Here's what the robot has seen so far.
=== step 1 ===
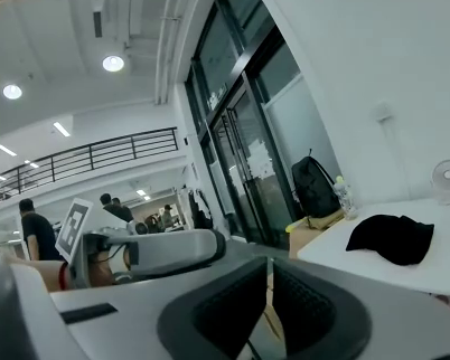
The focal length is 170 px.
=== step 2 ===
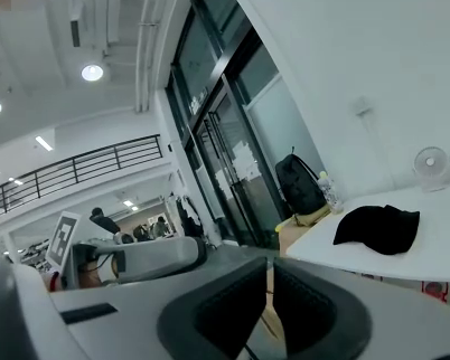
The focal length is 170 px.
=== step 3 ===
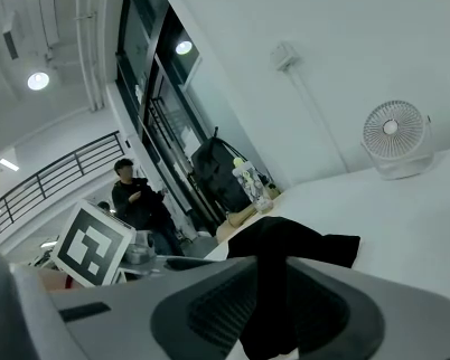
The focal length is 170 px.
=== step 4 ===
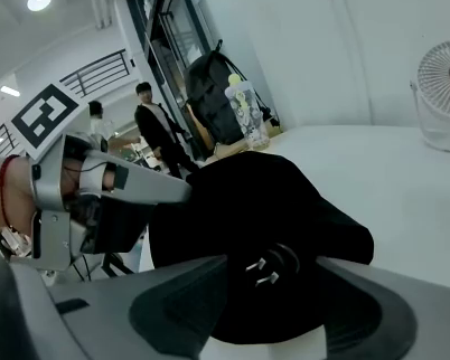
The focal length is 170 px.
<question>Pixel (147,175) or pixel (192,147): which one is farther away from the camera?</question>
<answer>Pixel (192,147)</answer>
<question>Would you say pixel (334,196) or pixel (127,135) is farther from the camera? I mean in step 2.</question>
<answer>Pixel (127,135)</answer>
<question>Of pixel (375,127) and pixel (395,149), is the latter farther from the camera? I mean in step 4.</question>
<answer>No</answer>
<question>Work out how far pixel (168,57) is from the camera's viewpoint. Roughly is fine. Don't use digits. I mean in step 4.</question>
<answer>Two hundred forty-one centimetres</answer>
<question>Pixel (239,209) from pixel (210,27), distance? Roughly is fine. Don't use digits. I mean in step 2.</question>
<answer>Three hundred five centimetres</answer>
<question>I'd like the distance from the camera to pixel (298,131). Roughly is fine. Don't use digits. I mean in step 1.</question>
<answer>One hundred sixty-two centimetres</answer>
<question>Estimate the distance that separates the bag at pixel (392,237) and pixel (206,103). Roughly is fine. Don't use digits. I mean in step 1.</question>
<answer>Three hundred ninety-four centimetres</answer>
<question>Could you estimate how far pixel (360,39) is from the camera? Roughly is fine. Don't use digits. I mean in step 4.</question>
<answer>Twenty-six centimetres</answer>
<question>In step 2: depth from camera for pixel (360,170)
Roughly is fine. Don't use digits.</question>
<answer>Seventy-nine centimetres</answer>
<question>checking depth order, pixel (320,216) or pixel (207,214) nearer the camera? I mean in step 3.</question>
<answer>Pixel (320,216)</answer>
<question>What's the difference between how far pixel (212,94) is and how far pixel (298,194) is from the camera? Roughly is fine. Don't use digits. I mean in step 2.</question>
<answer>One hundred fifty-five centimetres</answer>
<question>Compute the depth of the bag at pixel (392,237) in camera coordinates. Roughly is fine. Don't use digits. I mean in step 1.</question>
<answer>Thirty-four centimetres</answer>
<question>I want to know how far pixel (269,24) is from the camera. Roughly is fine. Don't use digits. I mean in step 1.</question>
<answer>One hundred forty-one centimetres</answer>
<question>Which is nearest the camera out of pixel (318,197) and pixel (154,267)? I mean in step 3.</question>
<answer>Pixel (154,267)</answer>
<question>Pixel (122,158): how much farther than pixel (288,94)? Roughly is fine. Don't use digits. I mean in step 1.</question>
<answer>Two hundred ninety-seven centimetres</answer>
